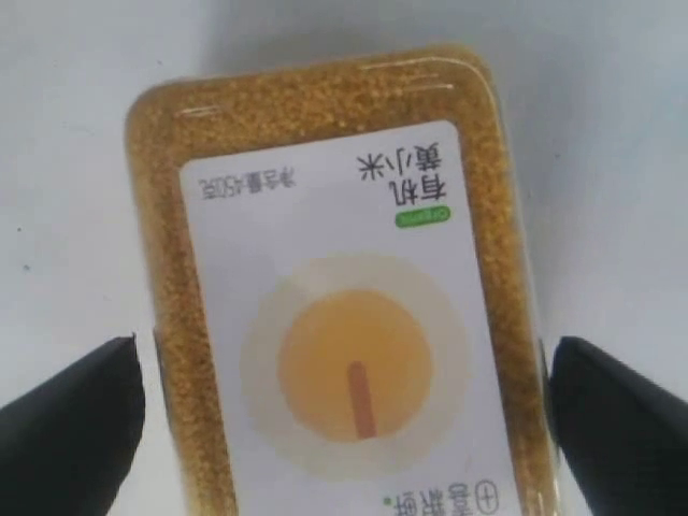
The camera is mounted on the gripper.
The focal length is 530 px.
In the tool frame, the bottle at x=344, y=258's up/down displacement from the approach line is 30 millimetres up.
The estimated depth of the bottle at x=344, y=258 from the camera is 107 millimetres.
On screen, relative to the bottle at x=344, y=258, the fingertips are lower.
